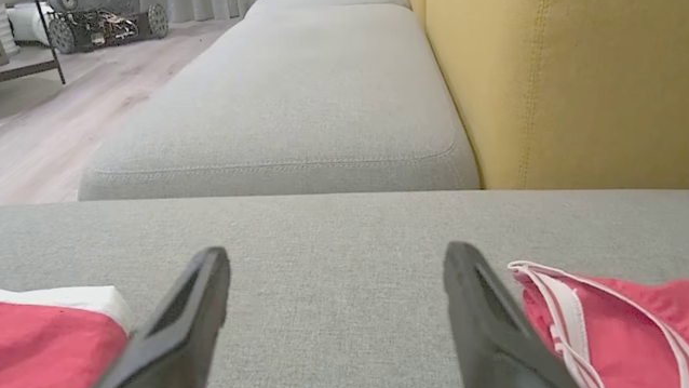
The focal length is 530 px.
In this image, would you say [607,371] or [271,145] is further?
[271,145]

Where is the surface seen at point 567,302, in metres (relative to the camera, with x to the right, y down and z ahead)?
(0.123, 0.060, 0.295)

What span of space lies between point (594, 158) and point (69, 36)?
10.997 ft

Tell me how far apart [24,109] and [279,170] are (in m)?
2.00

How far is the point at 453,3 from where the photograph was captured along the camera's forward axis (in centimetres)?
102.0

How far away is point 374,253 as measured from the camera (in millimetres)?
411

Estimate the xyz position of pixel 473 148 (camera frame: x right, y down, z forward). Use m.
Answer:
(0.191, -0.067, 0.799)

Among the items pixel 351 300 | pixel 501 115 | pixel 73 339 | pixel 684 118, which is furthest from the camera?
pixel 501 115

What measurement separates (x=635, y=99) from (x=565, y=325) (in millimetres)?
387

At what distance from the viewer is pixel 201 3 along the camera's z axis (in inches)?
149.37

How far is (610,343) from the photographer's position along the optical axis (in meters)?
0.29

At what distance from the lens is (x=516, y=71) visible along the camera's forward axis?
617 mm

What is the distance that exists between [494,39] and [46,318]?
1.933ft

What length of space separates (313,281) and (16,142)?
1.90m

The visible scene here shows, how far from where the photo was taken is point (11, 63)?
3046 millimetres

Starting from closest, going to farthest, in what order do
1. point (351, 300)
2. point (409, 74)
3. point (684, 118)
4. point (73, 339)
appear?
point (73, 339)
point (351, 300)
point (684, 118)
point (409, 74)

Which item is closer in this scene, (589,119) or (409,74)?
(589,119)

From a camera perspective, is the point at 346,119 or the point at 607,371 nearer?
the point at 607,371

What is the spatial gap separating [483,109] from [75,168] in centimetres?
134.1

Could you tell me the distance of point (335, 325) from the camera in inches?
13.34

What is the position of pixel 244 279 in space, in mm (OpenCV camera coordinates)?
(-74, 64, 391)

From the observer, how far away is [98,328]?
0.31 metres

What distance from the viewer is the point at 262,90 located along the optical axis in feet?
2.84
